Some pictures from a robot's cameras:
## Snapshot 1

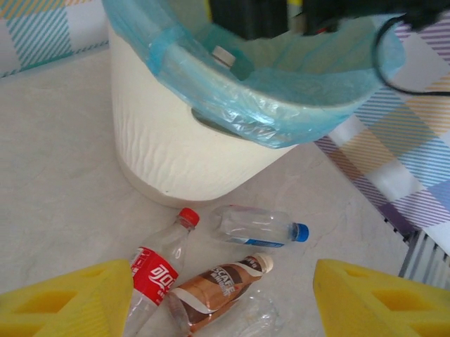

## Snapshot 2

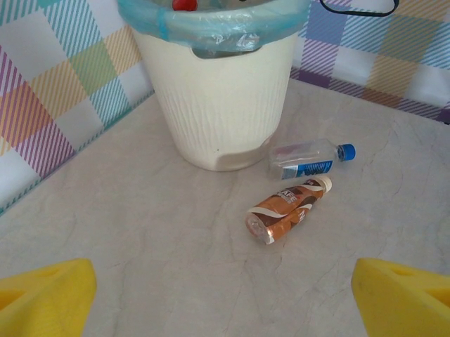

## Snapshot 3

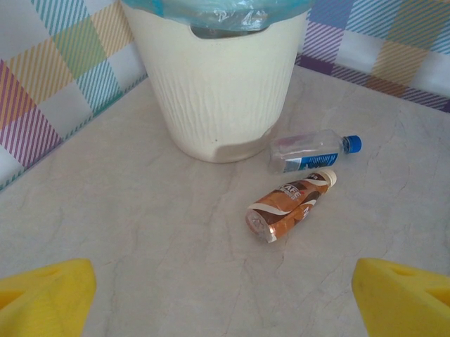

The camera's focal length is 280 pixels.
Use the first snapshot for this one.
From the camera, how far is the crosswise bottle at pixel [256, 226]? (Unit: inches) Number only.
16.6
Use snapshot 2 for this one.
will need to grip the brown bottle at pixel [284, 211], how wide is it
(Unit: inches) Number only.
2.1
